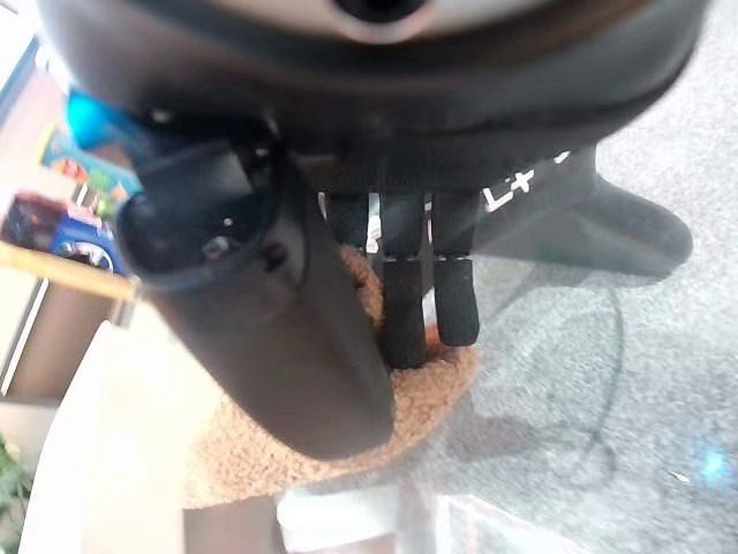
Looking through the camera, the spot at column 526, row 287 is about 469 millimeters away.
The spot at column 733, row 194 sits 346 millimeters from the camera.
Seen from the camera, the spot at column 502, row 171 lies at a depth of 67 millimeters.
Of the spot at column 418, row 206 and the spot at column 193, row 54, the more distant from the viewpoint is the spot at column 418, row 206.
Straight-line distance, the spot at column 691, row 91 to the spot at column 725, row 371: 331 millimeters.
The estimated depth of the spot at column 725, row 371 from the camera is 306 millimeters.
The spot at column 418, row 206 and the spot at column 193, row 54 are 80 millimeters apart.
